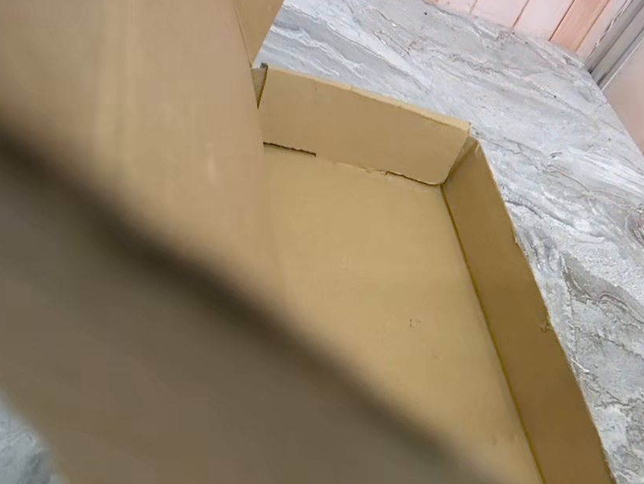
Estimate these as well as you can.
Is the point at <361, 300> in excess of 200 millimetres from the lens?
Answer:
yes
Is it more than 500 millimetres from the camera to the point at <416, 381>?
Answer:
no
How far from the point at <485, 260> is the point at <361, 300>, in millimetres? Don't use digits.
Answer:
one hundred three millimetres
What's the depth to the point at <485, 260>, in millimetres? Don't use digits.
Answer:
three hundred seventy millimetres
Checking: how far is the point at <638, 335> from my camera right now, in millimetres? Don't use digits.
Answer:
four hundred eighteen millimetres
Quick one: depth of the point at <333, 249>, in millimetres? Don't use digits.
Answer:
three hundred forty-six millimetres
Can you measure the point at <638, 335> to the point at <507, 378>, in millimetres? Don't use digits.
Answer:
one hundred seventy-two millimetres
